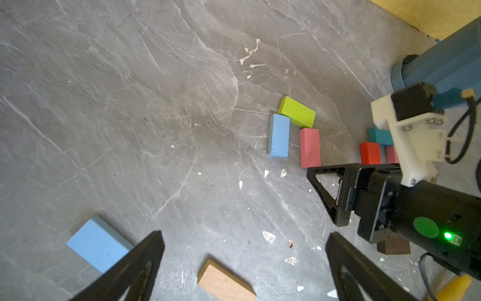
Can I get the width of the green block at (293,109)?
~3.4 centimetres
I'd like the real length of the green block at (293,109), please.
~6.3 centimetres
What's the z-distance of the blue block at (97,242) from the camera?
~17.7 centimetres
